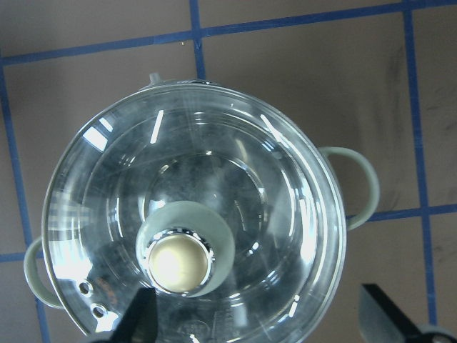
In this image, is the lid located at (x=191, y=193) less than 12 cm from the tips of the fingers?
nope
